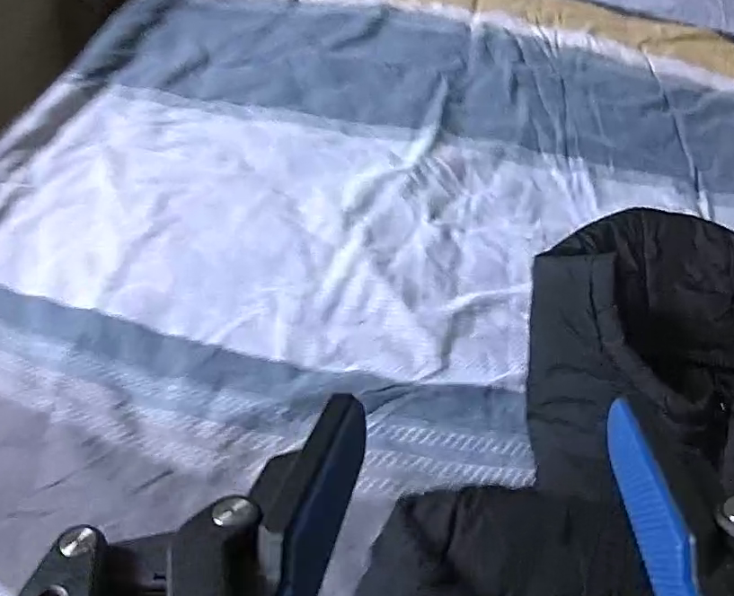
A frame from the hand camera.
For this image, determine the depth of the bed @ <279, 159>. Reply in plain English. It's 59.9 centimetres away.
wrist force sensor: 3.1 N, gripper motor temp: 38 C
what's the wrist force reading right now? 3.1 N
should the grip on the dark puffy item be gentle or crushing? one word gentle
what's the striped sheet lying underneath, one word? jacket
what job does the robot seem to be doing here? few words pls handling or folding a garment
Is point <639, 312> or point <488, 246> the nearer one? Reply in plain English. Should be point <639, 312>.
